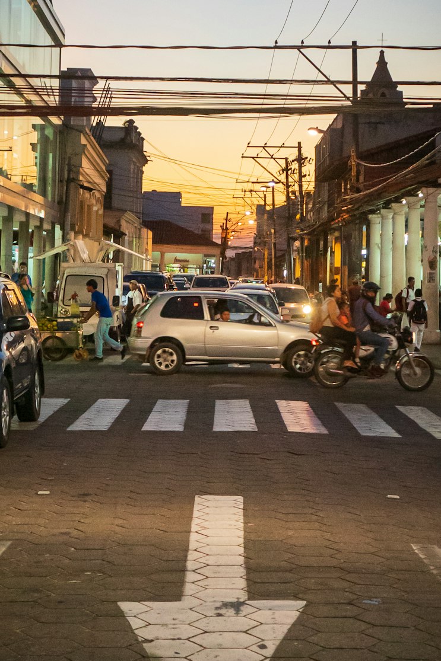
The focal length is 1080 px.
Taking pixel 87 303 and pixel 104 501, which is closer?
pixel 104 501

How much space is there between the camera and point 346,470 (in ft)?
35.0

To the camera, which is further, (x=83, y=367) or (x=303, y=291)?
(x=303, y=291)

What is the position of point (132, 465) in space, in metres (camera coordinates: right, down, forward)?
(-0.90, 1.37, 10.89)

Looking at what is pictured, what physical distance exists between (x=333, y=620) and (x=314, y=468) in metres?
4.98

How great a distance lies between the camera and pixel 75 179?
51.3 meters

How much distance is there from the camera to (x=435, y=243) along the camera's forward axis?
104 feet

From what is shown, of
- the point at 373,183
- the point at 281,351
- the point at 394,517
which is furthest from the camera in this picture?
the point at 373,183

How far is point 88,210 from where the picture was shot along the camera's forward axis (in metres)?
58.8

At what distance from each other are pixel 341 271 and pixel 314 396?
46.0 metres

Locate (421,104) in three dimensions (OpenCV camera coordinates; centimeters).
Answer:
(424, -478, 2282)

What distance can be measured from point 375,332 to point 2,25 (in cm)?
2178

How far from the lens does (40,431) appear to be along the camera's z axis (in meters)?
13.4

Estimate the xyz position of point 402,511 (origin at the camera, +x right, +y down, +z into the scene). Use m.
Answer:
(1.48, 1.47, 8.73)

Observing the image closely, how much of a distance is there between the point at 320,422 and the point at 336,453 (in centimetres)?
268

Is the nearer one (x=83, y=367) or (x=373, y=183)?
(x=83, y=367)

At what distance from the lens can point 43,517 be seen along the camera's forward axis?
843 cm

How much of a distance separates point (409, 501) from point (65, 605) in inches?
157

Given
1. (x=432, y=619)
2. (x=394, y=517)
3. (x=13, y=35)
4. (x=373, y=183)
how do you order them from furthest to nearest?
1. (x=373, y=183)
2. (x=13, y=35)
3. (x=394, y=517)
4. (x=432, y=619)

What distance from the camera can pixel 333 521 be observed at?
832 cm

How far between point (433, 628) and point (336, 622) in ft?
1.67

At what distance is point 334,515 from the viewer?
855cm

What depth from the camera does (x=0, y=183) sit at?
3440cm
